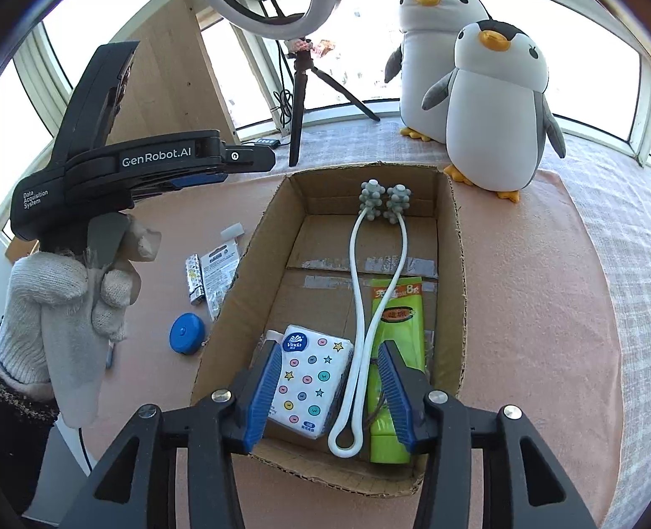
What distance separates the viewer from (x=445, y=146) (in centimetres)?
34.4

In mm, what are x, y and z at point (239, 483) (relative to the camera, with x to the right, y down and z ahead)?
(-77, 190, 157)

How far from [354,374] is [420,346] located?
0.054 m

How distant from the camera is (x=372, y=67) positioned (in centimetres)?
38.8

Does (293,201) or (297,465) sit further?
(293,201)

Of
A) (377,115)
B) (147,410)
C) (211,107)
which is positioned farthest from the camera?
(377,115)

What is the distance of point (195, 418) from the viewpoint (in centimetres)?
5.9

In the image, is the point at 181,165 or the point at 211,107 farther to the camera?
the point at 211,107

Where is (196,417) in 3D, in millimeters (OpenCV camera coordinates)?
(-39, 45, 60)

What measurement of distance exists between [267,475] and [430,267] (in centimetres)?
23.6

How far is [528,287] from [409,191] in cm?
15.2

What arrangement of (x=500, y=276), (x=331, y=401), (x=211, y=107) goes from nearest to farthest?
(x=331, y=401), (x=500, y=276), (x=211, y=107)

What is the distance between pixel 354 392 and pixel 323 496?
9.6 centimetres

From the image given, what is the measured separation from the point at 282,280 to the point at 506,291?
0.223m

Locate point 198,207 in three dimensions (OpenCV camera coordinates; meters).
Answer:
(-0.233, -0.108, 0.429)

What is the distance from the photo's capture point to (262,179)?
0.409 meters

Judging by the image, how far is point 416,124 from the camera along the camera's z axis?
349 mm

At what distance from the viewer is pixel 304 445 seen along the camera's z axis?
166 mm

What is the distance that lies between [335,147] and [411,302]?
312 mm

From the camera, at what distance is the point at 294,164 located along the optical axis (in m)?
0.407

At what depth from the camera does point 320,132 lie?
1.524ft

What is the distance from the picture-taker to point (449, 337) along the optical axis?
0.154 meters

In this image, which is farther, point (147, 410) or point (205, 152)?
point (205, 152)
